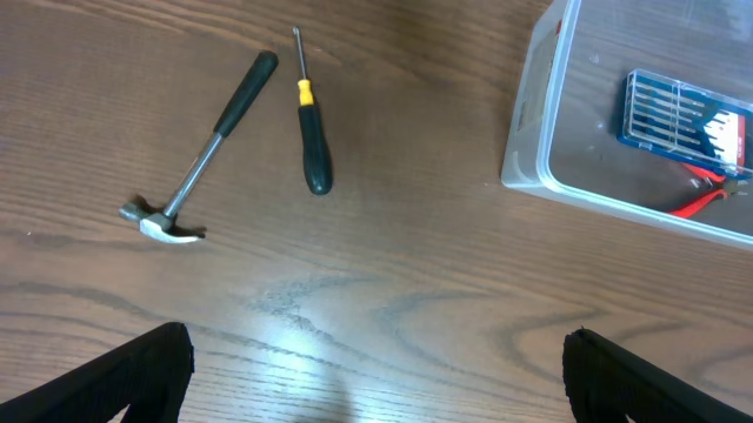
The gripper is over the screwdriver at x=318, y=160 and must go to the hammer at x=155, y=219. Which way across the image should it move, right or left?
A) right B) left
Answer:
B
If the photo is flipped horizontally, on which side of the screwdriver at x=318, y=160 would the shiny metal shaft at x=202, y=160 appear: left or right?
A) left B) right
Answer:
B
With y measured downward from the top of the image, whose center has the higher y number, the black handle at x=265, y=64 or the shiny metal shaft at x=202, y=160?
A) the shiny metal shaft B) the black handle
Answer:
A
